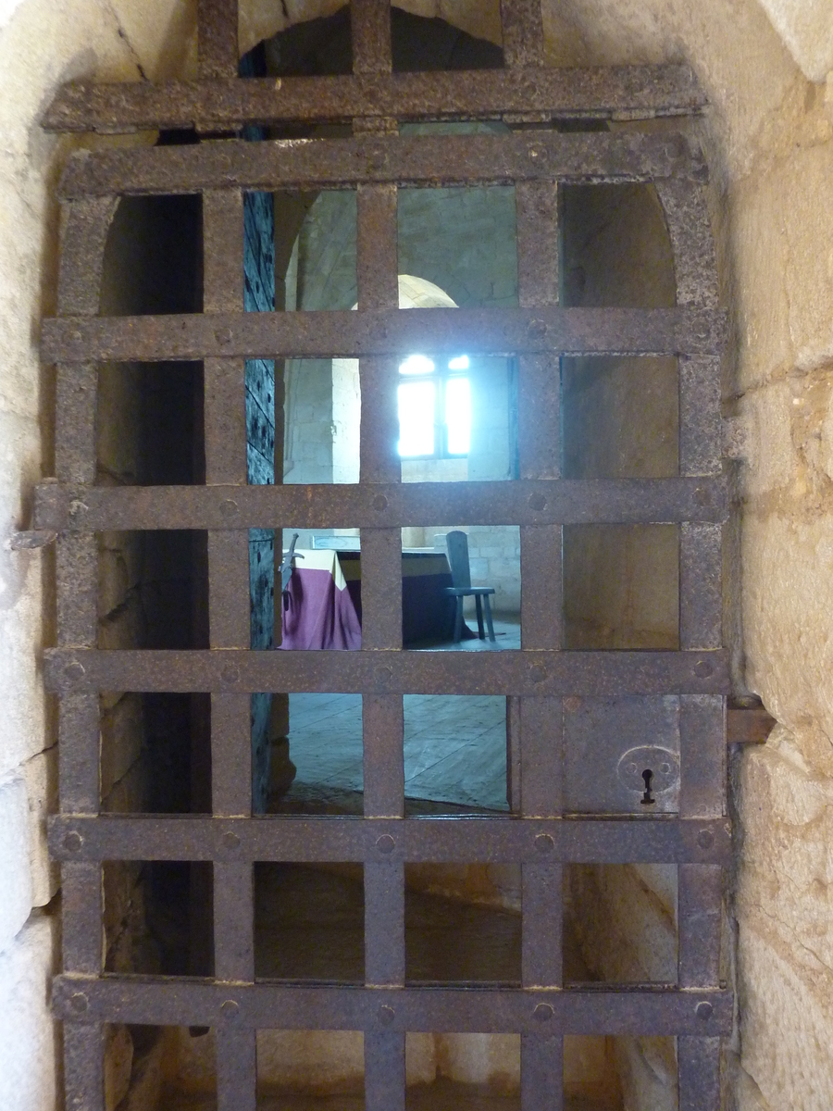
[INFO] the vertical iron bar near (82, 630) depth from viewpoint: 125cm
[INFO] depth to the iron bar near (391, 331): 124cm
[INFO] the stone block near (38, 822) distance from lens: 124cm
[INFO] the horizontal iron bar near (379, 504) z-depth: 122cm
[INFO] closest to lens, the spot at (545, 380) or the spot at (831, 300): the spot at (831, 300)
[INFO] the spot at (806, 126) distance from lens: 106cm
